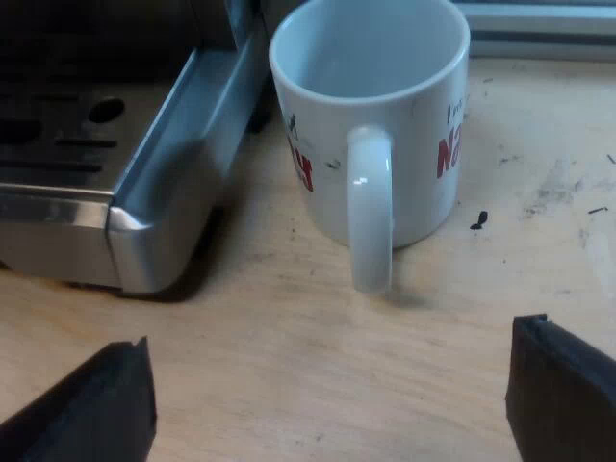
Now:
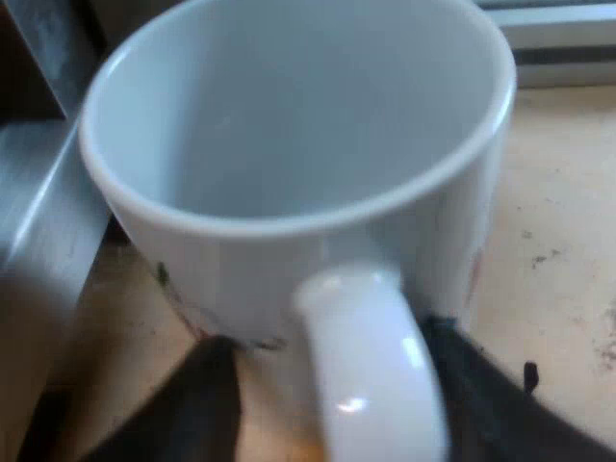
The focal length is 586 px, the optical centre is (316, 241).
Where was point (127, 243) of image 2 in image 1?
[255, 133]
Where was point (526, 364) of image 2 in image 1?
[482, 212]
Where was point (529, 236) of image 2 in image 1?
[501, 147]
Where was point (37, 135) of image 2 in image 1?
[221, 59]
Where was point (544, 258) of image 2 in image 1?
[507, 160]
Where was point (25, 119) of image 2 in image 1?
[213, 50]
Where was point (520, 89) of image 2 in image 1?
[518, 58]
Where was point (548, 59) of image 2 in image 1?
[537, 39]
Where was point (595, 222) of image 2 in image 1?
[543, 143]
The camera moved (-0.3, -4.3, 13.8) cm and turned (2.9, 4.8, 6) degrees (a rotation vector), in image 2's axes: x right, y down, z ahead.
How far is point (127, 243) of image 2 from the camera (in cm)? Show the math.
Match in image 1: (255, 133)
Lens distortion: small
Without the rotation = (255, 133) rotated by (-2.9, -4.8, -6) degrees = (196, 172)
Parallax in y = 172 - 243 = -71 px
Pixels from centre = 172 - 241 = -69 px
Depth = (focal length * move down - pixels from centre * move ahead) / parallax = (586 * (-4.3) - (-69) * 13.8) / (-71) = (-2519.8 - (-952.2)) / (-71) = -1567.6 / (-71) = 22.1 cm
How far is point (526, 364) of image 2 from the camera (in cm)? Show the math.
Match in image 1: (482, 212)
Lens distortion: small
Without the rotation = (482, 212) rotated by (-2.9, -4.8, -6) degrees = (428, 228)
Parallax in y = 228 - 364 = -136 px
Pixels from centre = 228 - 241 = -13 px
Depth = (focal length * move down - pixels from centre * move ahead) / parallax = (586 * (-4.3) - (-13) * 13.8) / (-136) = (-2519.8 - (-179.4)) / (-136) = -2340.4 / (-136) = 17.2 cm
